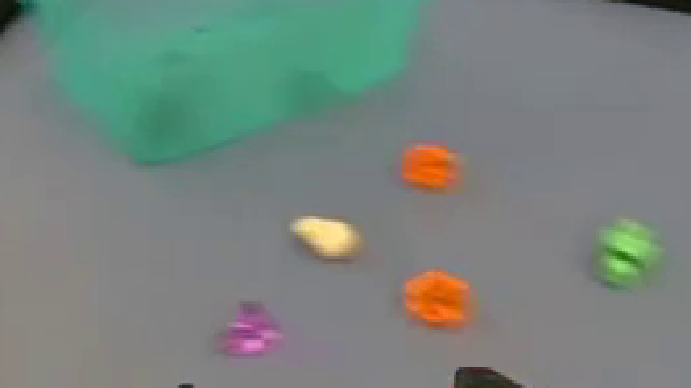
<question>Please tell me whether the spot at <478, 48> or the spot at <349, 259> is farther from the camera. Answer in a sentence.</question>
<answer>The farther one is the spot at <478, 48>.</answer>
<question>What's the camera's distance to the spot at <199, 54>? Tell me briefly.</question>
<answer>Approximately 38.5 cm.</answer>
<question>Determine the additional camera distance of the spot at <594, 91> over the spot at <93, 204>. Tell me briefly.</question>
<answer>Something like 11.0 cm.</answer>
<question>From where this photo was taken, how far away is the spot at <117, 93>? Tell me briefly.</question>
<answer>Somewhere near 38.7 cm.</answer>
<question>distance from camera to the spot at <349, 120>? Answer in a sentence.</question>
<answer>It's about 45.4 cm away.</answer>
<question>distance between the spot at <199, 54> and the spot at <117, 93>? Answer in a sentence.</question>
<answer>My estimate is 4.2 cm.</answer>
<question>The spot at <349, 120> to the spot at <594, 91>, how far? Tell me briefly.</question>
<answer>Roughly 14.0 cm in a straight line.</answer>
